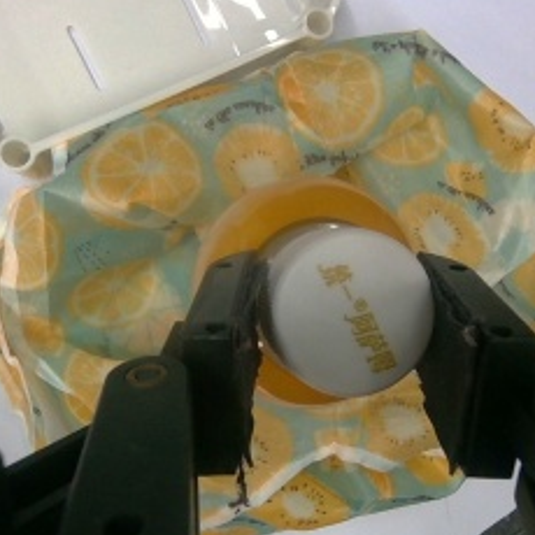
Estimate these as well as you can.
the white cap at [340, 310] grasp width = 29 mm
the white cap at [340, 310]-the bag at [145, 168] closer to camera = the white cap
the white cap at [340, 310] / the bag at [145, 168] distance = 141 mm
